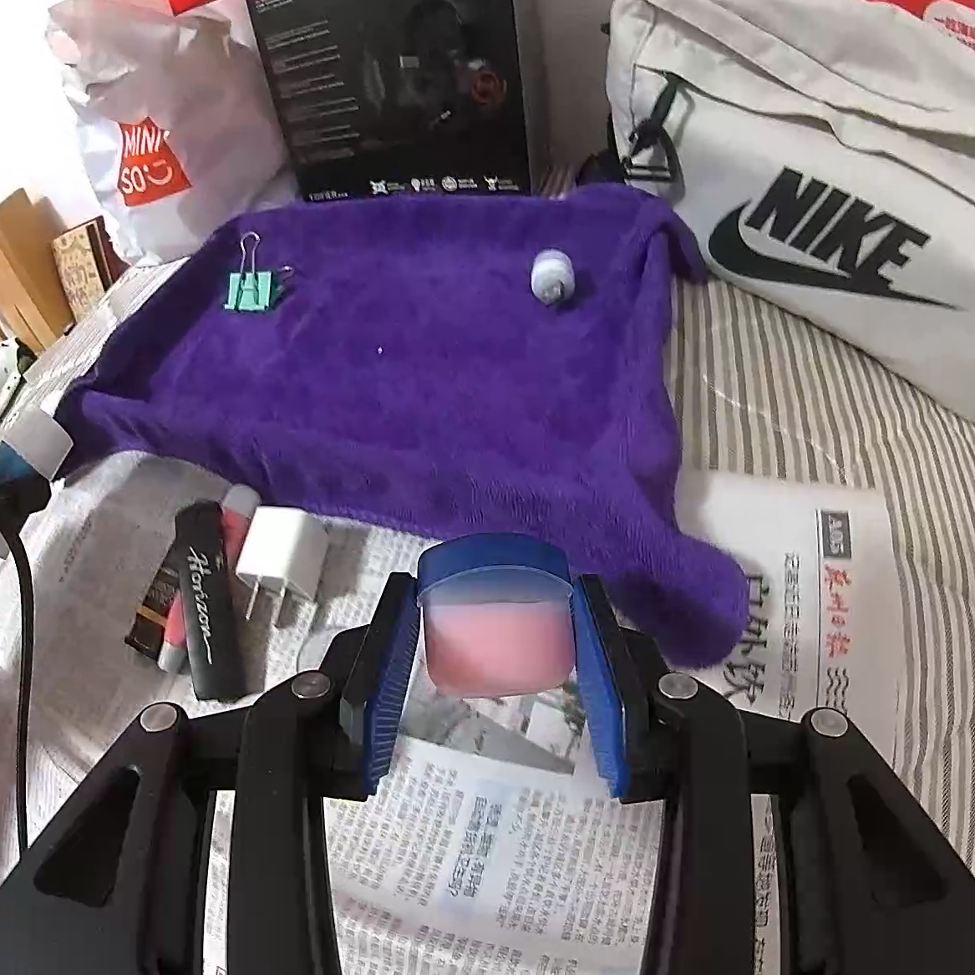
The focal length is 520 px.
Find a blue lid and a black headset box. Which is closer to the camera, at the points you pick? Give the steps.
Blue lid: at (481, 550), depth: about 11.4 cm
Black headset box: at (398, 45), depth: about 27.7 cm
Comparison: 11.4 < 27.7
Closer: blue lid
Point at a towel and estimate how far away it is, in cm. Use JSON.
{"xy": [407, 388], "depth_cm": 24.6}
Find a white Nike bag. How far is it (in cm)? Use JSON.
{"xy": [870, 177], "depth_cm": 16.8}
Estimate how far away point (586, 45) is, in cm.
32.0
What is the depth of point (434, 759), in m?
0.147
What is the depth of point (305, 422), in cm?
24.1
